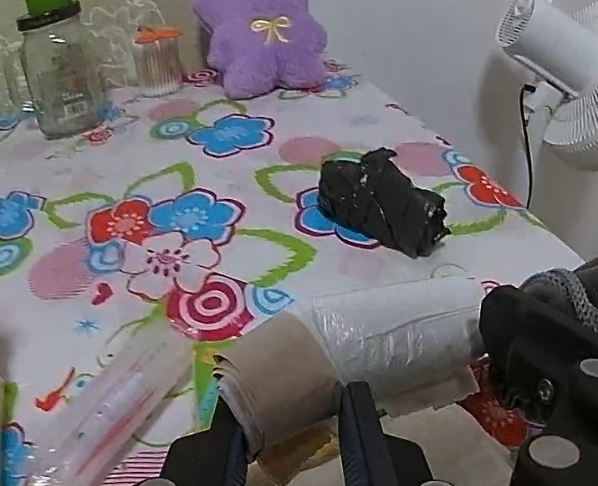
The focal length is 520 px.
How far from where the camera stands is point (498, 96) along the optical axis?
84.6cm

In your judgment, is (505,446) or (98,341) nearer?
(505,446)

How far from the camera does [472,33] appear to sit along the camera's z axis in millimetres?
764

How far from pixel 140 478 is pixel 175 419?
0.04m

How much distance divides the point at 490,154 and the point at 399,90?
0.814 ft

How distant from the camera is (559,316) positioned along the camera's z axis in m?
0.10

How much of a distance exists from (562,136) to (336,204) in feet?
1.69

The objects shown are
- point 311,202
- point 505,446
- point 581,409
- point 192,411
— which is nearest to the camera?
point 581,409

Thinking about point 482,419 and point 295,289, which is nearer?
point 482,419

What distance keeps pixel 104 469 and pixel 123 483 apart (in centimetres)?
1.3

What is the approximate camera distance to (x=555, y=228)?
1.10m

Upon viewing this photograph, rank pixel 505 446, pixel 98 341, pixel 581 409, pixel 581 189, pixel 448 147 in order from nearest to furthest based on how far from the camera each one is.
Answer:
pixel 581 409
pixel 505 446
pixel 98 341
pixel 448 147
pixel 581 189

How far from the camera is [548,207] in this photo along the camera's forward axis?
41.49 inches

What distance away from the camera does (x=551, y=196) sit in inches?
40.85

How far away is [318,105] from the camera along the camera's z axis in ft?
1.72

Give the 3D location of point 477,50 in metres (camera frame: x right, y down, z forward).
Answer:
(0.297, -0.322, 0.782)

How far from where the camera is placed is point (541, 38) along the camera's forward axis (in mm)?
606

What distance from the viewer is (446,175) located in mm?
397

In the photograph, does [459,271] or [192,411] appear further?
[459,271]

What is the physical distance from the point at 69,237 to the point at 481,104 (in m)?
0.73

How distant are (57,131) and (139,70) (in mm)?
128

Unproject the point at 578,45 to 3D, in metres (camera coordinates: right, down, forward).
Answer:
(0.391, -0.279, 0.608)

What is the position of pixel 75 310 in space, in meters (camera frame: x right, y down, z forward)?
(-0.137, 0.041, 0.294)
